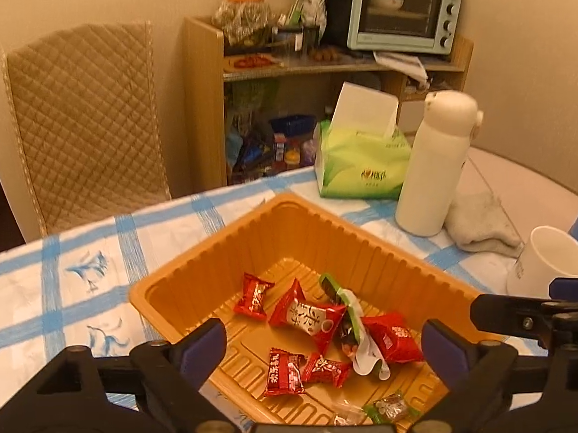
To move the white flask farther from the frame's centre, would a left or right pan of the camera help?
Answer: Left.
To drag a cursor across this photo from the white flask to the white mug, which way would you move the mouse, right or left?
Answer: Right.
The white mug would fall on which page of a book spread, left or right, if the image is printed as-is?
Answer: Right.
